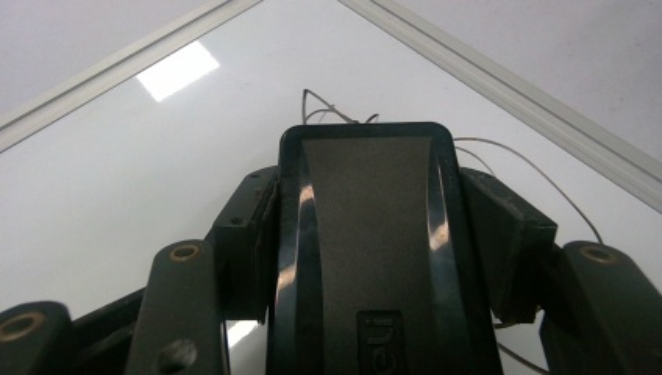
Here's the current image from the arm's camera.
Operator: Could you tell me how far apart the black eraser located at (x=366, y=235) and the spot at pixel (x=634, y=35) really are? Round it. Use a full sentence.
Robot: A string stretched from the black eraser located at (x=366, y=235) to the spot at pixel (x=634, y=35) would measure 18 cm.
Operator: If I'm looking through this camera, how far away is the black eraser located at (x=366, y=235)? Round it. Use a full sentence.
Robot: The estimated depth of the black eraser located at (x=366, y=235) from the camera is 8 cm.
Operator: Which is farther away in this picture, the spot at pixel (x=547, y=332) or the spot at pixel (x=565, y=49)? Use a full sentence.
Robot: Of the pair the spot at pixel (x=547, y=332) and the spot at pixel (x=565, y=49), the one farther out is the spot at pixel (x=565, y=49).
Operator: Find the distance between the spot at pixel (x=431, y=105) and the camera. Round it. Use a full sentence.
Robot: The spot at pixel (x=431, y=105) is at a depth of 14 cm.
